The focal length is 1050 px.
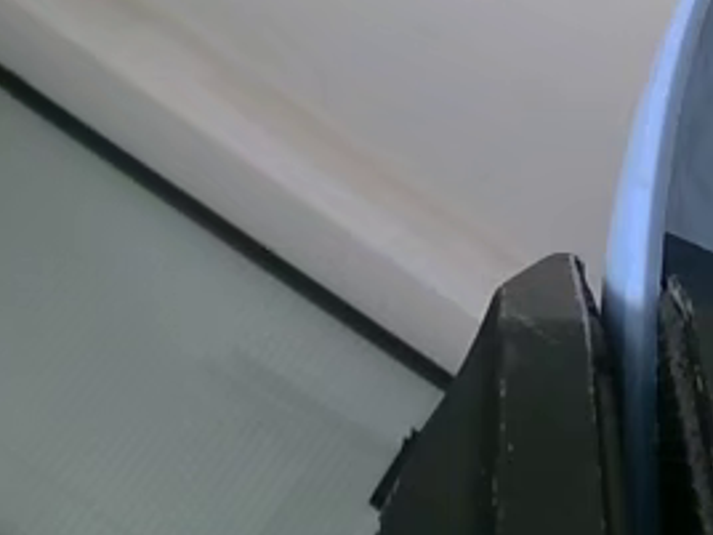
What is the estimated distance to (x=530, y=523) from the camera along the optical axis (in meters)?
0.06

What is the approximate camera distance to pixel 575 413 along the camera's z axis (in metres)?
0.07

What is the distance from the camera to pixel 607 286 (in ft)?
0.27

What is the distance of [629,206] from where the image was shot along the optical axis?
8.4cm

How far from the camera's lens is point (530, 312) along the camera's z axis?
0.252 feet

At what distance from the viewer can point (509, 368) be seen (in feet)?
0.23

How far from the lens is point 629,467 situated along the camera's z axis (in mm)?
72

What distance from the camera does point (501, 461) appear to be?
65mm

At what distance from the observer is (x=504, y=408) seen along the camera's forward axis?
2.69 inches
